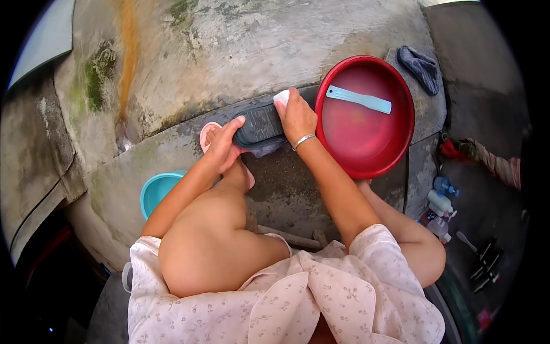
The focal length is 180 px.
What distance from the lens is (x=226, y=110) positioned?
0.53 metres

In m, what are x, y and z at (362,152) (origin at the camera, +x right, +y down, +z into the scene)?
(0.312, -0.055, 0.520)

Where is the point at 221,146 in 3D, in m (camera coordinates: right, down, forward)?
(-0.091, -0.045, 0.340)

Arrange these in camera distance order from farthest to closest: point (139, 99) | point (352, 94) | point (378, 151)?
point (139, 99)
point (378, 151)
point (352, 94)

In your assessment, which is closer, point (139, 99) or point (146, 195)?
point (146, 195)

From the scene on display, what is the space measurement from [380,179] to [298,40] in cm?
62.7

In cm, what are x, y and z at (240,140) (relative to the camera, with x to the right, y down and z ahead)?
(-5.8, -6.3, 37.5)

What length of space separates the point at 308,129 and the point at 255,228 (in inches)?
14.06

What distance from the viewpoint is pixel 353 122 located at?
0.52 meters

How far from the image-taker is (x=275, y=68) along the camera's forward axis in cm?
52.3

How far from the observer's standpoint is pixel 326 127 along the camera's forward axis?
524mm

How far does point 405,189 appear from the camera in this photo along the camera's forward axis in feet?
2.17

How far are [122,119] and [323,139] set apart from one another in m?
0.90

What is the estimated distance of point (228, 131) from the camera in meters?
0.34

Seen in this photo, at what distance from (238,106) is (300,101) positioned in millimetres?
227

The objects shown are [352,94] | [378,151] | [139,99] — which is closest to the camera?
[352,94]

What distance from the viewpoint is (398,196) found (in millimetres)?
677

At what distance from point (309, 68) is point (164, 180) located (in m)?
0.65

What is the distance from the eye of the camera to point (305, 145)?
35.7 cm

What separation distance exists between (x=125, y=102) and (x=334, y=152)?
2.960ft

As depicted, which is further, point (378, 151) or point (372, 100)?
point (378, 151)

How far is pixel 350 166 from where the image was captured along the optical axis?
20.61 inches
